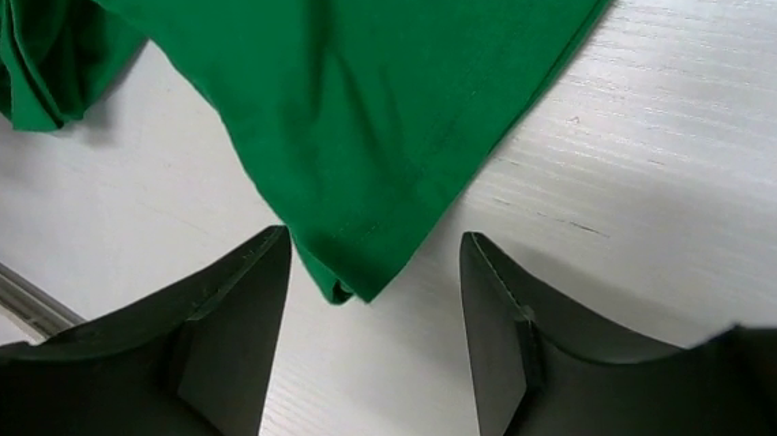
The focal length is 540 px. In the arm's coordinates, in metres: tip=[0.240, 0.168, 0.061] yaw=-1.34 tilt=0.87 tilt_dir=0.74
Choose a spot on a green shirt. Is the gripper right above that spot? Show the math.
Green shirt: pixel (353, 274)
Where the gripper would land: (439, 217)
Offset right in the picture ≈ -0.023 m
Offset up in the picture ≈ -0.018 m
Picture right, in the arm's axes = (cos(yaw), sin(yaw)) = (cos(-1.34), sin(-1.34)) = (0.229, -0.973)
Picture up, in the arm's axes = (-sin(yaw), cos(yaw)) = (0.973, 0.229)
Move = offset right × picture right + offset up × picture up = -0.023 × (0.229, -0.973) + (-0.018) × (0.973, 0.229) = (-0.023, 0.018) m
Target = tip + move = (0.240, 0.168) + (-0.023, 0.018) = (0.217, 0.186) m
Length of the move = √((-0.023)² + 0.018²) = 0.029 m
Lined up (within 0.02 m)? 0.029 ≥ 0.02, so no
